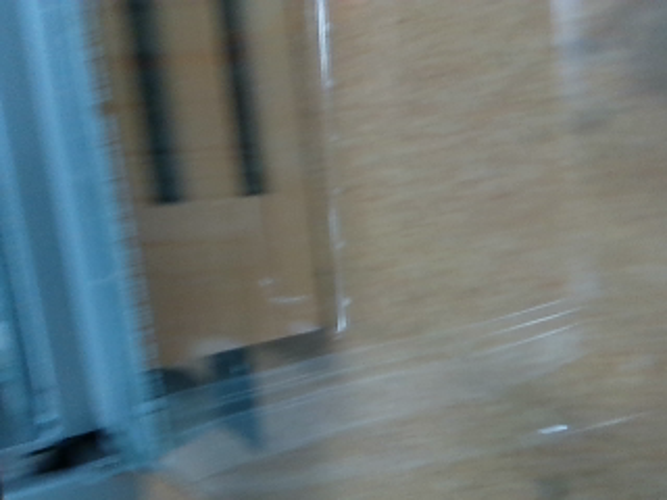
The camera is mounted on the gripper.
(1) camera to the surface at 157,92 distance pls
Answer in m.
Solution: 0.167 m
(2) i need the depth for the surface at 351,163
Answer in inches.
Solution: 7.0 in
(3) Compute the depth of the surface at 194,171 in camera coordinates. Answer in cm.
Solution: 17.4 cm
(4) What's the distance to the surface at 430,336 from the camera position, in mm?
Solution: 160 mm
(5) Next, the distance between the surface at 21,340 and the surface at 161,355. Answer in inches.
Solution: 1.4 in
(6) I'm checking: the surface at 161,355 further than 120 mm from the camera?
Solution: yes
